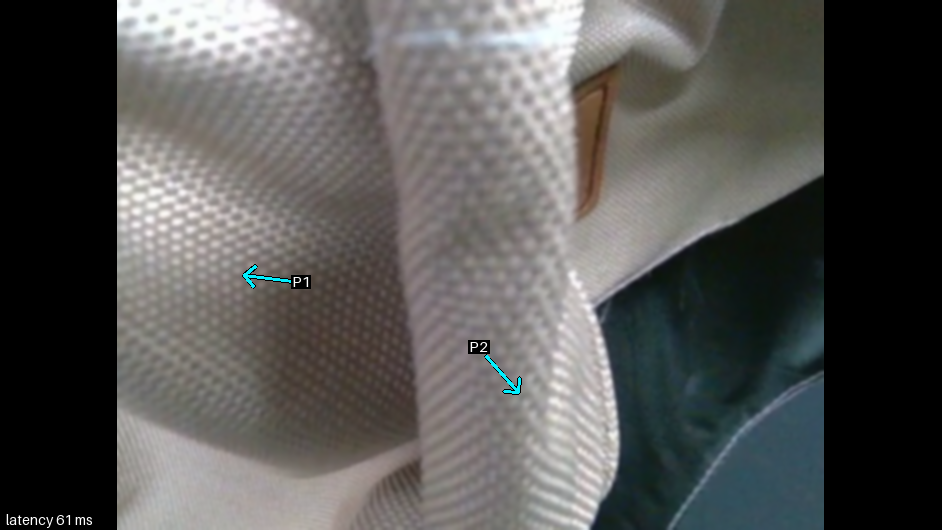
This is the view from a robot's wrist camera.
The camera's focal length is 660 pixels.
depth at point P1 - 6.8 cm
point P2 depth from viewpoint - 6.1 cm
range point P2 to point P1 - 3.1 cm
